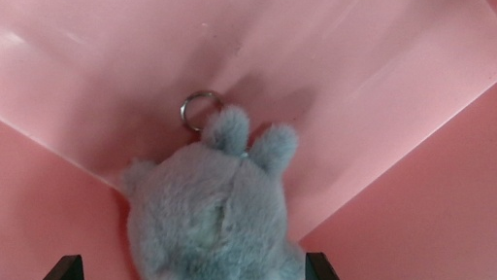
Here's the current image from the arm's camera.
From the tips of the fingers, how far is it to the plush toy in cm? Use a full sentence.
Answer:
The plush toy sits 0.9 cm from the gripper's fingertips.
